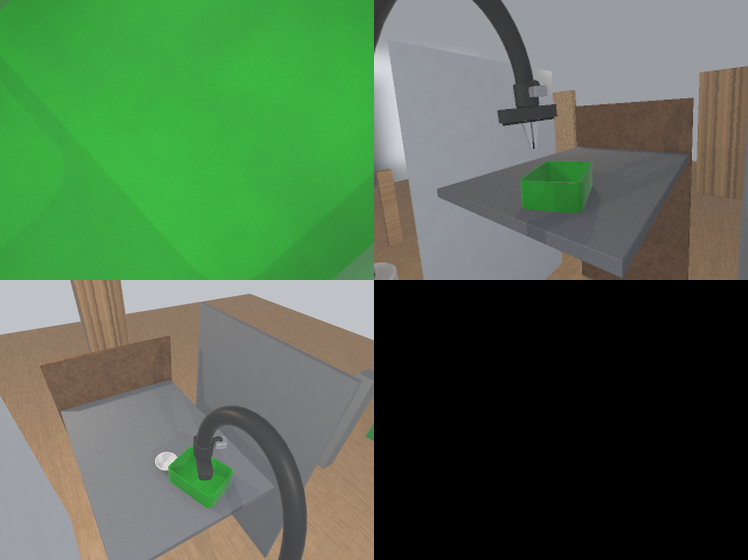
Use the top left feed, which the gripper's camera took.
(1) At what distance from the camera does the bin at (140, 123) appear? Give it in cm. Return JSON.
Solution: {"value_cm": 26.4}
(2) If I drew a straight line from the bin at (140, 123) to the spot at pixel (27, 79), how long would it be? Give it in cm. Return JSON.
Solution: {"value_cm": 4.1}
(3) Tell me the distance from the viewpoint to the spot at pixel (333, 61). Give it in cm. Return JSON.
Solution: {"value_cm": 24.9}
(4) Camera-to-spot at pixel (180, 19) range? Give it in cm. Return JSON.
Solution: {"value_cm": 25.8}
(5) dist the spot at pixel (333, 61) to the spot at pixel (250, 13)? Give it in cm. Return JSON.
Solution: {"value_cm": 3.1}
